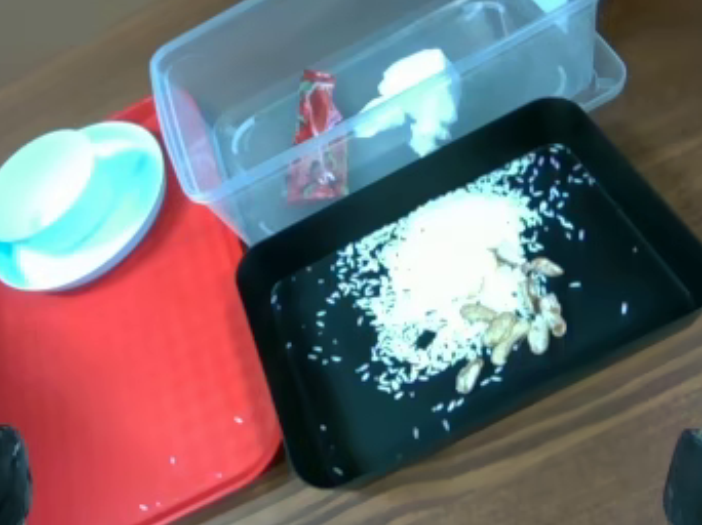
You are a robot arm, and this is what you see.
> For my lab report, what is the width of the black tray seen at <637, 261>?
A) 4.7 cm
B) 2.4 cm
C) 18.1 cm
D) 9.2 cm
C) 18.1 cm
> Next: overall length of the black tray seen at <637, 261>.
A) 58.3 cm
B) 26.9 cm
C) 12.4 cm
B) 26.9 cm
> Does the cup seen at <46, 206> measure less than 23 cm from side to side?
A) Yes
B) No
A) Yes
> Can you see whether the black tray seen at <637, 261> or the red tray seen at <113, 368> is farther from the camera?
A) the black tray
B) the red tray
B) the red tray
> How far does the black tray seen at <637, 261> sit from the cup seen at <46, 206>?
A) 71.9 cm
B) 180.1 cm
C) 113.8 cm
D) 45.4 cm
D) 45.4 cm
